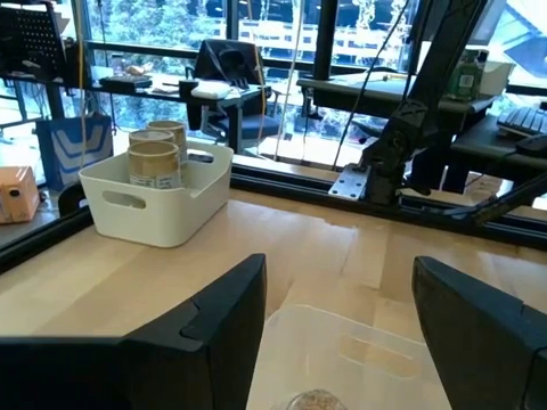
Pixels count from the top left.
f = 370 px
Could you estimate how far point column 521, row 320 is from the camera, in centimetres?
It's 6.3 centimetres away.
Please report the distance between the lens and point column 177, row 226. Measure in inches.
It's 18.0 inches away.
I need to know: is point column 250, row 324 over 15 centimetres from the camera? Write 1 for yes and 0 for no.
0
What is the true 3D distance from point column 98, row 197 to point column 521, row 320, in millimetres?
474 millimetres or so.
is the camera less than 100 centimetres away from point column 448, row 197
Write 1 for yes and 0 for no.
1
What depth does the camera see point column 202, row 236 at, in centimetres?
It's about 49.8 centimetres away.
